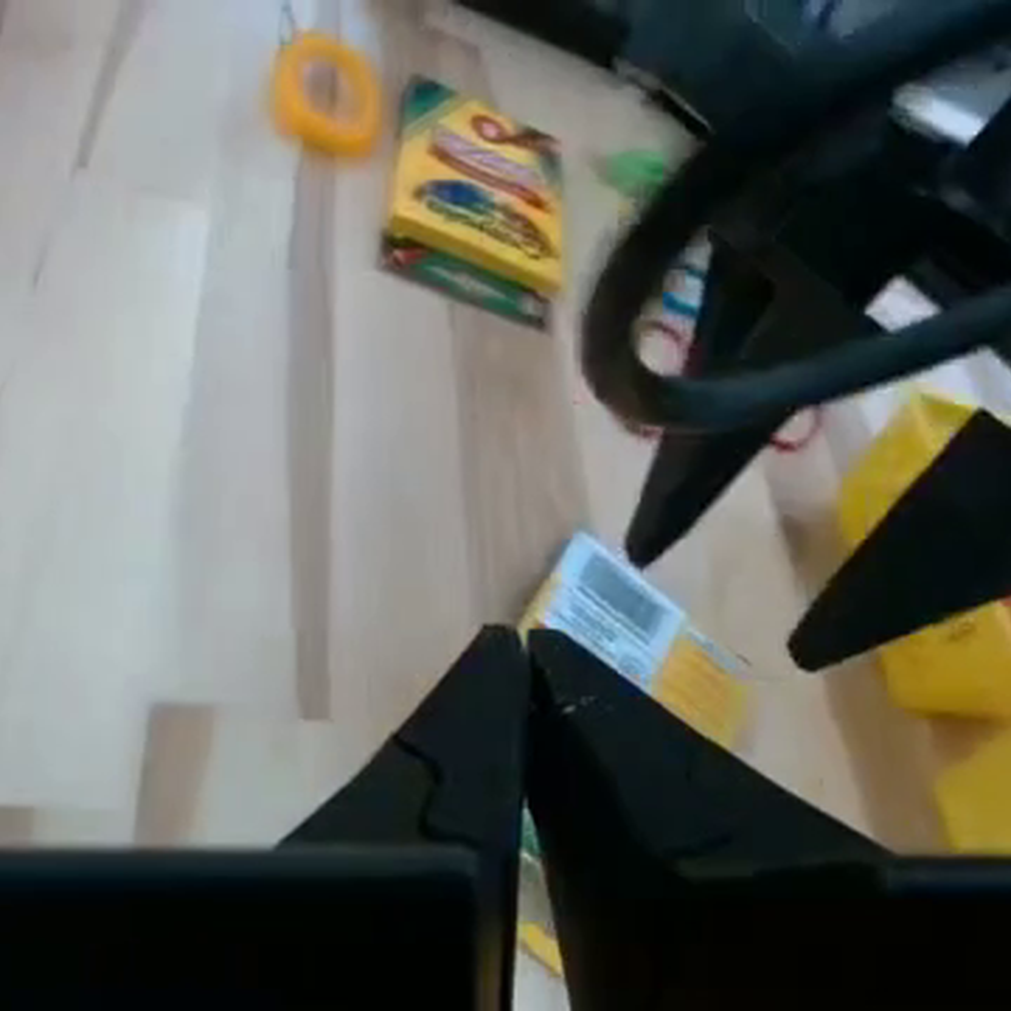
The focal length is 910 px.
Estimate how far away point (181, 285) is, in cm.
27.9
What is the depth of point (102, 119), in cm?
30.1
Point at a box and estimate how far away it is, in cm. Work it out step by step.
Position in the image: (473, 237)
Endpoints: (395, 170), (563, 235)
Span in pixels = √((563 − 395)² + (235 − 170)²) = 180 px
Physical span ≈ 7.1 cm
Depth = focal length × physical span ÷ span in pixels = 910 × 7.1 ÷ 180 = 35.9 cm
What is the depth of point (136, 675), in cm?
21.2
